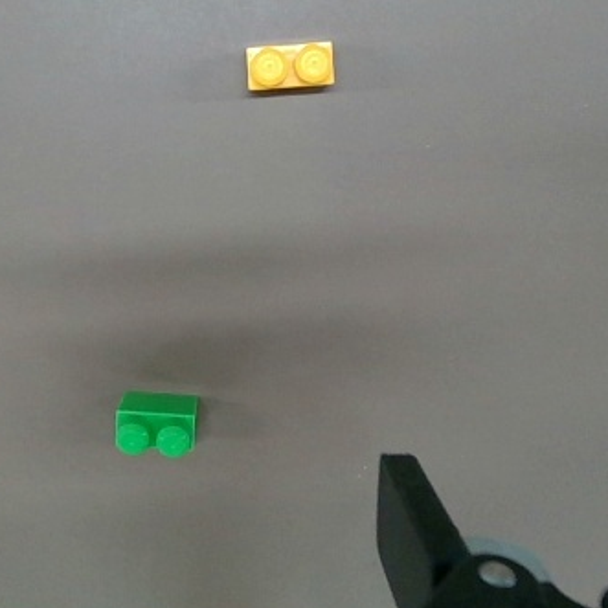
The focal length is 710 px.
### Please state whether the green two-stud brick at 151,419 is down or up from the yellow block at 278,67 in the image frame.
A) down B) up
A

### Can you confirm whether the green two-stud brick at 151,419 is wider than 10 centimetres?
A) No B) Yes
A

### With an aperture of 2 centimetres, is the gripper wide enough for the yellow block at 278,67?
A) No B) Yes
A

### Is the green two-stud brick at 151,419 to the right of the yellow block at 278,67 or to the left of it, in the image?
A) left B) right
A

